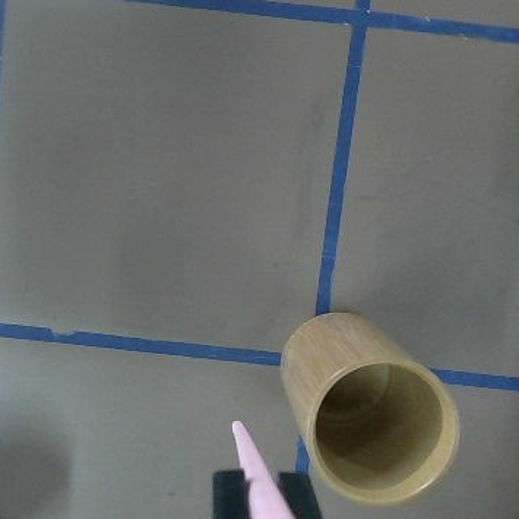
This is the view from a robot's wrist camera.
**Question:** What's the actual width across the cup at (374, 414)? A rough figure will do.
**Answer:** 8cm

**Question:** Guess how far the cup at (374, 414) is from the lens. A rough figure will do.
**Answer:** 46cm

